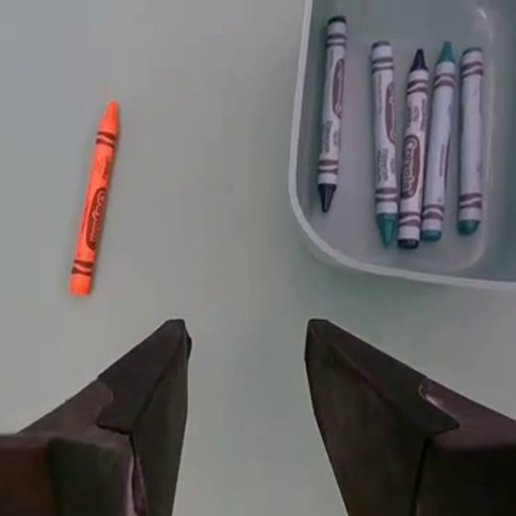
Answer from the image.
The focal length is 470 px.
What translation, sideways and vertical only, points the jaws at the single orange crayon? Round it. -> Relative to where the gripper currently aims, the single orange crayon lies 6 centimetres left and 1 centimetre up.
if the hand moves 5.6 centimetres straight ahead, does it still fall short of the single orange crayon
Answer yes or no. -> yes
